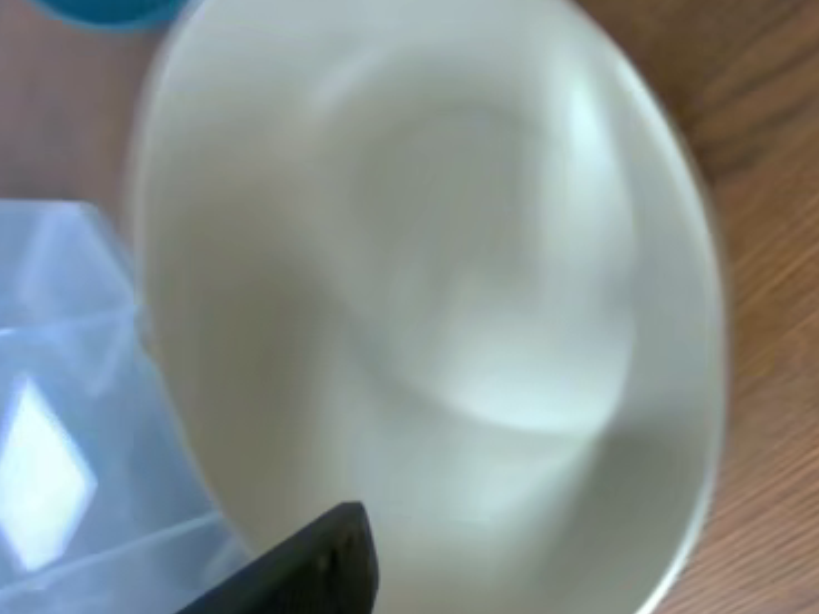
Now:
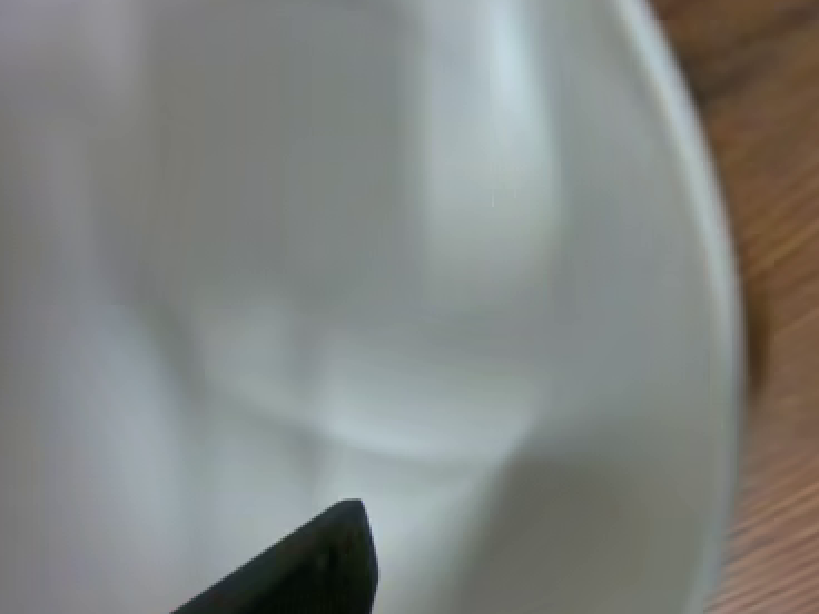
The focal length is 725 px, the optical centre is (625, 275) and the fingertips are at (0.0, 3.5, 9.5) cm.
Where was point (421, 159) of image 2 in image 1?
[535, 215]
